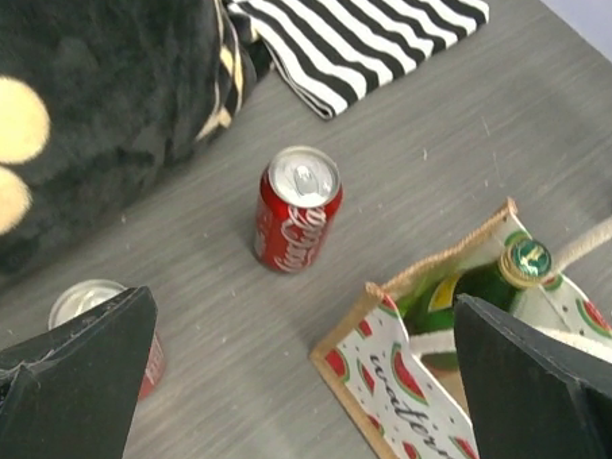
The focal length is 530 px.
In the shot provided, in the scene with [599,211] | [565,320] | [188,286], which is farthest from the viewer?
[599,211]

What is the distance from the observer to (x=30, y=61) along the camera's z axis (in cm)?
28.8

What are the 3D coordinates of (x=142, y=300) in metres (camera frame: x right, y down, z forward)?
(-0.043, 0.019, 0.140)

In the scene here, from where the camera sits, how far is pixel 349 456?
16.39 inches

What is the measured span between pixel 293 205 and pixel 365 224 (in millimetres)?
150

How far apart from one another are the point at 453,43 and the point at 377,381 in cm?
45.1

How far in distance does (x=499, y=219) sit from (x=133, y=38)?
10.57 inches

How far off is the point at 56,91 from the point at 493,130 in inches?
18.42

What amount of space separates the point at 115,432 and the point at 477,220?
18.82 inches

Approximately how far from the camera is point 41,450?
87 millimetres

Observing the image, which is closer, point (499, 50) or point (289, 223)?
point (289, 223)

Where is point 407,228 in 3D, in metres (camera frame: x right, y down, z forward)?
(0.100, 0.000, 0.525)

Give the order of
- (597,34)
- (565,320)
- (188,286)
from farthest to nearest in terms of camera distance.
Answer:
(597,34) → (188,286) → (565,320)

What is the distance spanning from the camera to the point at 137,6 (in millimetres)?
326

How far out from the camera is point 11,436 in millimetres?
78

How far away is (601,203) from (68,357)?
60.7 cm

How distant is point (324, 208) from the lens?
39.5 centimetres

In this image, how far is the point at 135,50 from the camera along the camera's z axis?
0.34 meters

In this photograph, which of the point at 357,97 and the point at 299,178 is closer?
the point at 299,178

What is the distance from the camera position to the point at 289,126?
563 mm

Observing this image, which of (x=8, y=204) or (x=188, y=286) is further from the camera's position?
(x=188, y=286)

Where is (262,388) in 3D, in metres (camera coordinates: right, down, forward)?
(-0.035, 0.131, 0.433)

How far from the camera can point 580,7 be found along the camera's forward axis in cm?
74.1
